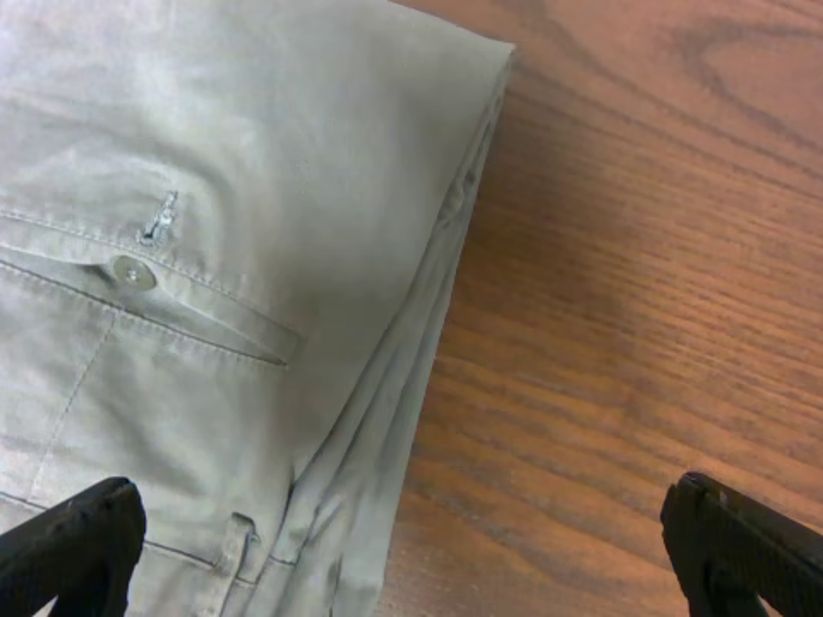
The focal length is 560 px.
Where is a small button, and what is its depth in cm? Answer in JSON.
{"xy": [132, 273], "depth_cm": 19.3}
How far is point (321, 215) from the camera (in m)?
0.20
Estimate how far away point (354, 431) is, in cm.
19.9
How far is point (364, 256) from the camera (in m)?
0.20
